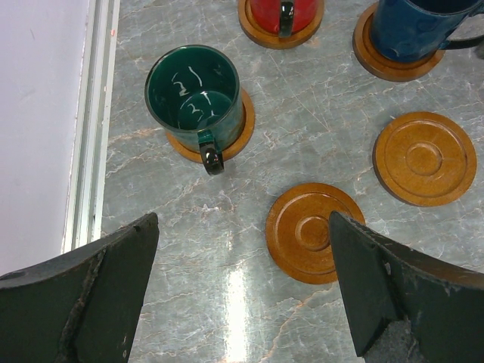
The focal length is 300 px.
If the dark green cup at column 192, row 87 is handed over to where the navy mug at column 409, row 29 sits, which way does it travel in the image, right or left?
Right.
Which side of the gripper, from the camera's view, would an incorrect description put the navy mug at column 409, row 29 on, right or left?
Left.
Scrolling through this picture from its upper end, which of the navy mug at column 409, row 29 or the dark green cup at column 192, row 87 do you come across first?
The navy mug.
